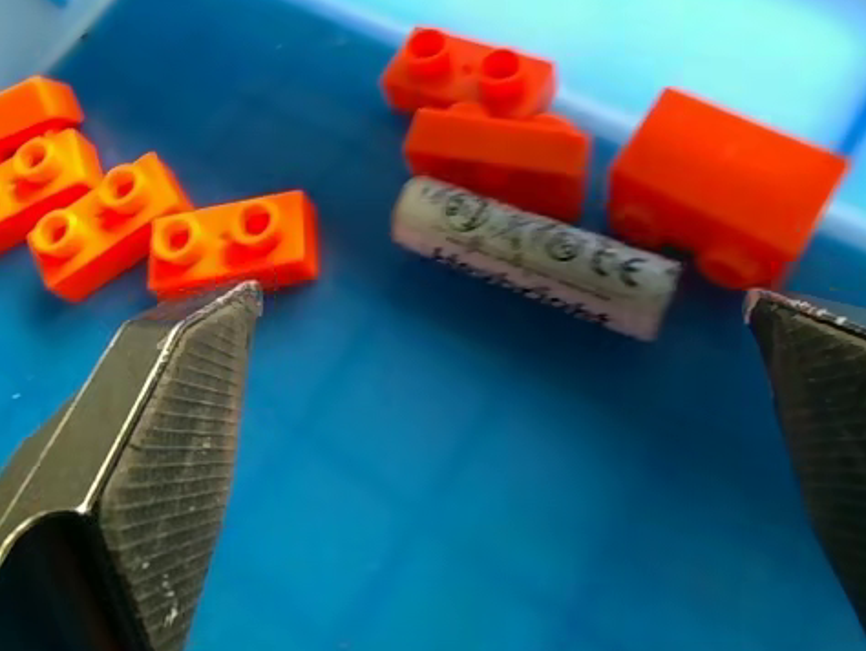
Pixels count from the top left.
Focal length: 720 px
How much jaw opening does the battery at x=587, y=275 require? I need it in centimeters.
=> 1.4 centimeters
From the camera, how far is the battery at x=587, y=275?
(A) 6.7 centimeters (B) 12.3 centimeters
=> B
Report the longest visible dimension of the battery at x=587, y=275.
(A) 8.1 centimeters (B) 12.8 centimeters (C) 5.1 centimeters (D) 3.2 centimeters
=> C
